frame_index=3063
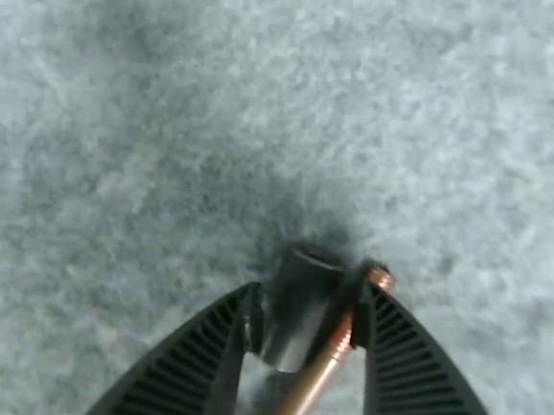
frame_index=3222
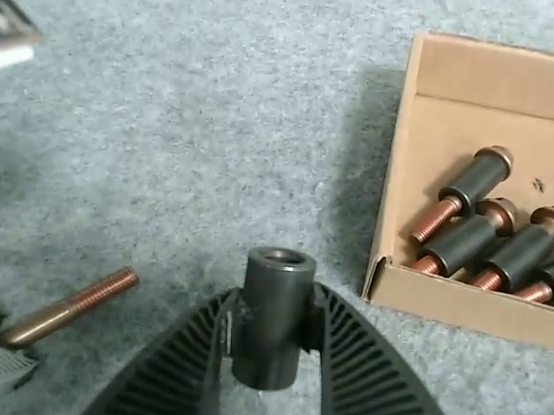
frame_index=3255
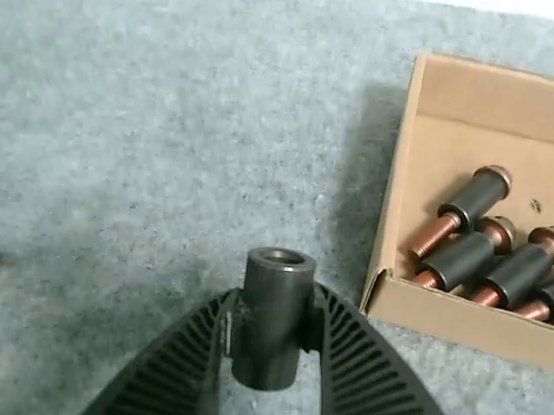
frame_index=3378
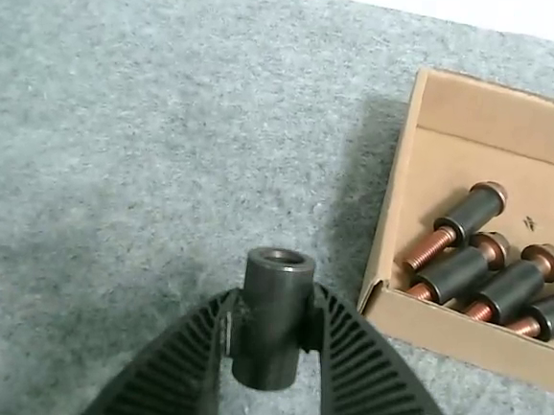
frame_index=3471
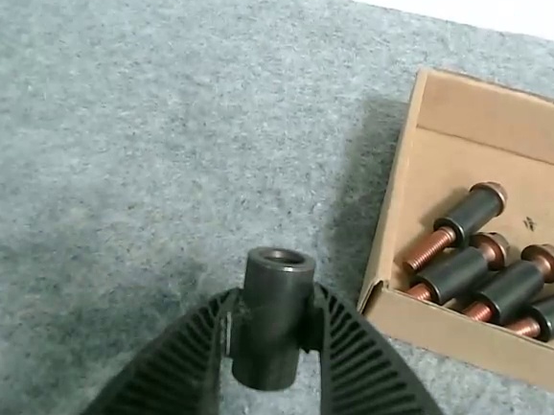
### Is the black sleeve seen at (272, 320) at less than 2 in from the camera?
no

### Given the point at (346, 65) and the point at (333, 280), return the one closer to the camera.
the point at (333, 280)

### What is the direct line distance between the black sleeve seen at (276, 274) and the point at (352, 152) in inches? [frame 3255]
5.9 in

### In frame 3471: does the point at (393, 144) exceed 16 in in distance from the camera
no

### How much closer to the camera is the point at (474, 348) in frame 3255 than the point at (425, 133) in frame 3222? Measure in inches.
2.9 in

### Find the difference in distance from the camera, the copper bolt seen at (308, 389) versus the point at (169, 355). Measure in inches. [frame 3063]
1.4 in

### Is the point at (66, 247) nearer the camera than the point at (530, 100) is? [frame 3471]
yes

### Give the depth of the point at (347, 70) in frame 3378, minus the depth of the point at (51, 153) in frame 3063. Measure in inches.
6.7 in

